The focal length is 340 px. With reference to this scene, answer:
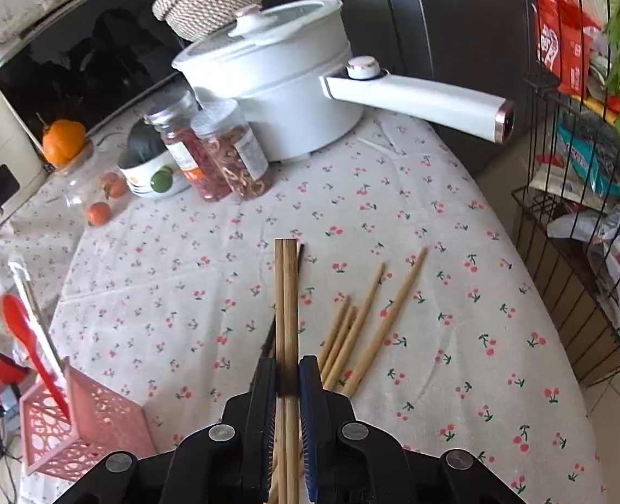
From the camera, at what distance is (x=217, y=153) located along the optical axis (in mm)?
361

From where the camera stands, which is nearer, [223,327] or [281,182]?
[223,327]

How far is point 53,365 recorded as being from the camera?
19.2cm

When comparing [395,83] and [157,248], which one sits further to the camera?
[157,248]

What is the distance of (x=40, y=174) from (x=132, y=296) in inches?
18.86

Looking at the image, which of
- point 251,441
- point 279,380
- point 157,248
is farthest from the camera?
point 157,248

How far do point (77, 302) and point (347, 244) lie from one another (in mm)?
380

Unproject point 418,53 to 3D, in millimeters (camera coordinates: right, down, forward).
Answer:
(187, -338, 479)

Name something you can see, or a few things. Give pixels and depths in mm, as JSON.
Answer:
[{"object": "long handle", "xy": [432, 104], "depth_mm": 276}, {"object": "red spoon", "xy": [30, 340], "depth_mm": 177}, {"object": "pink perforated basket", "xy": [85, 422], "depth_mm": 172}]

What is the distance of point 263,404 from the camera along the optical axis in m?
0.087

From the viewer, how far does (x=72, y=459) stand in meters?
0.161

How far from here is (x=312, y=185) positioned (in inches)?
15.70

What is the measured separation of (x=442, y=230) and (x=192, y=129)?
29.4cm

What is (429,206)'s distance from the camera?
0.328m

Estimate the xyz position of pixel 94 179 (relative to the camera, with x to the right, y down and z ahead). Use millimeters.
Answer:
(-358, -131, 474)

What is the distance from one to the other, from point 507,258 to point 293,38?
0.298m

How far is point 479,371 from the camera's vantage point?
211 millimetres

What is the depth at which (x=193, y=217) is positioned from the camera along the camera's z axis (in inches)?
16.82
